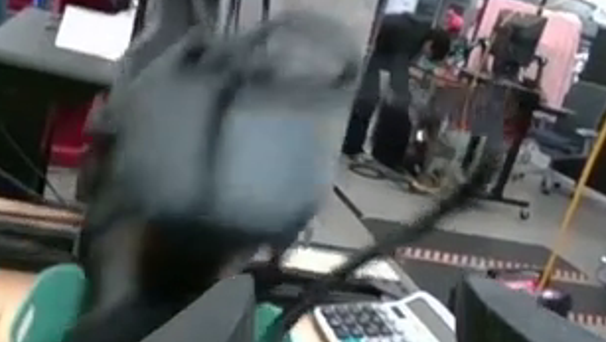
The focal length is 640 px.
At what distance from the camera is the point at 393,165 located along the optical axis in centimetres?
489.4

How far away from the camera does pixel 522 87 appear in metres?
4.70

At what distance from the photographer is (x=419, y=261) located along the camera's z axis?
3.32 meters

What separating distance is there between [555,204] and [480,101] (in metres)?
1.15

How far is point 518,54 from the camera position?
4.66 meters

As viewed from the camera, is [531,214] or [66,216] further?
[531,214]

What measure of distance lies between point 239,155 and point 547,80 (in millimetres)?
4904

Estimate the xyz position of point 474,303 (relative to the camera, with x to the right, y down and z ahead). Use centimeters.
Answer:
(2.5, 2.0, 9.5)

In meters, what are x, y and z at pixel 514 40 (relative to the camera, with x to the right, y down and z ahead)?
(1.504, -0.924, 4.634)

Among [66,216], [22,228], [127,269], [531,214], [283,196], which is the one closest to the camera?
[283,196]

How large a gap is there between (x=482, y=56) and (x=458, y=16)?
478mm

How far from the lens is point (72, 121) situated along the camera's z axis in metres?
1.00

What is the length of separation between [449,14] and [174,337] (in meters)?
5.29

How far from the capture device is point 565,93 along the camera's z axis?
484.2cm

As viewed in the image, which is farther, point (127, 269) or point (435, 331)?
point (435, 331)

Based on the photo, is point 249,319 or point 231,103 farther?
point 231,103

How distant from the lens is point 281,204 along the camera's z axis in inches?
7.88

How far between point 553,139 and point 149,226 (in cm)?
520.8

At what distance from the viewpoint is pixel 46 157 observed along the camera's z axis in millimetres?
1005

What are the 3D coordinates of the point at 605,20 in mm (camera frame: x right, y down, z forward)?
(2273, -1125, 4900)

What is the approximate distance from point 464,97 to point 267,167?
16.018ft

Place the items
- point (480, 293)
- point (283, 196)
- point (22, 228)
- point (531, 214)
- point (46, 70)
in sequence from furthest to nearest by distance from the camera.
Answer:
point (531, 214) > point (46, 70) > point (22, 228) > point (283, 196) > point (480, 293)

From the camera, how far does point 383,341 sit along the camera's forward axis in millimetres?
672
